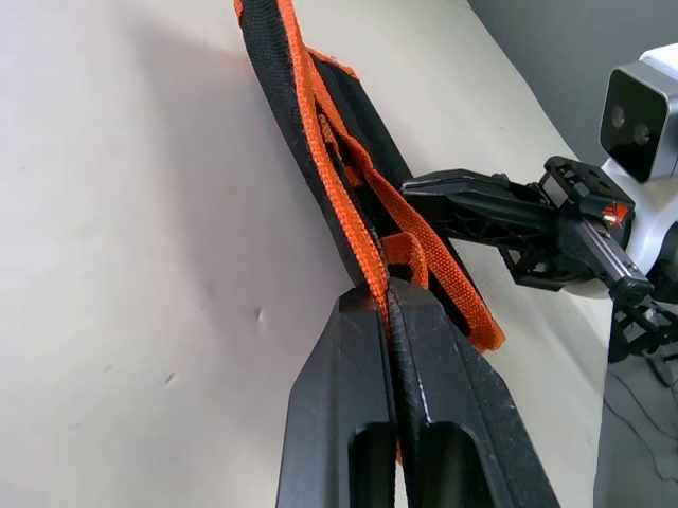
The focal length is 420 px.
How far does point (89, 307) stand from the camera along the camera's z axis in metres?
0.109

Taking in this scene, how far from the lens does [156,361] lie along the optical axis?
0.370 ft

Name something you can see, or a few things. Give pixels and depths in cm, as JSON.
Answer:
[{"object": "orange edging", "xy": [355, 248], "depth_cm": 9.8}]

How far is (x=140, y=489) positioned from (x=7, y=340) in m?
0.047

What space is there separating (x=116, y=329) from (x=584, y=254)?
180 millimetres

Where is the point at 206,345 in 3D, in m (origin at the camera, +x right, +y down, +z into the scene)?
(-0.040, 0.029, 0.124)

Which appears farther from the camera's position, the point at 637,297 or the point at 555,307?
the point at 555,307

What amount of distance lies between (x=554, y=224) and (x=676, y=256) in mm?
59

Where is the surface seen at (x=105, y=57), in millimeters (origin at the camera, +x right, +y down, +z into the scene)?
(-87, -72, 152)

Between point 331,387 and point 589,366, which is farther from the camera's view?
point 589,366

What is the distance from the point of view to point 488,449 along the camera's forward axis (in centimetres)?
5.6

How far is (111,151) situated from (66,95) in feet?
0.078

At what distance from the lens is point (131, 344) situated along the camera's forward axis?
11.1cm

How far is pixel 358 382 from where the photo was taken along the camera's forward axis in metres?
0.064

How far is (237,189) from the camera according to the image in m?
0.160

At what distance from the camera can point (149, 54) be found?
0.166m

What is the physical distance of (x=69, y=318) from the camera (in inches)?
4.13

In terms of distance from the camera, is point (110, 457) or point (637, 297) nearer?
point (110, 457)
